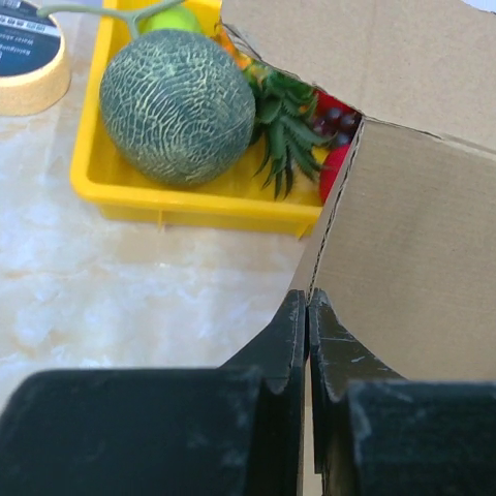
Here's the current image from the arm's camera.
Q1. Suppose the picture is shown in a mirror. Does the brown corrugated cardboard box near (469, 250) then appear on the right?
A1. no

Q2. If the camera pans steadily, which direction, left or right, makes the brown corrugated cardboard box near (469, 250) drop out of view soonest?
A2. left

